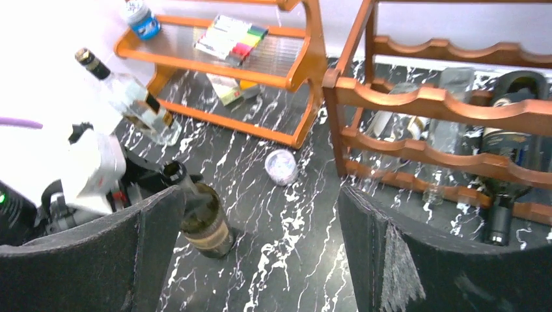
Estimate the width of the small white-lidded jar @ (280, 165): is it above 5 in? (Y/N)
N
Which side of the image would the small white-lidded jar move toward on its way to the wine bottle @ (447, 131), the left or the right?
right
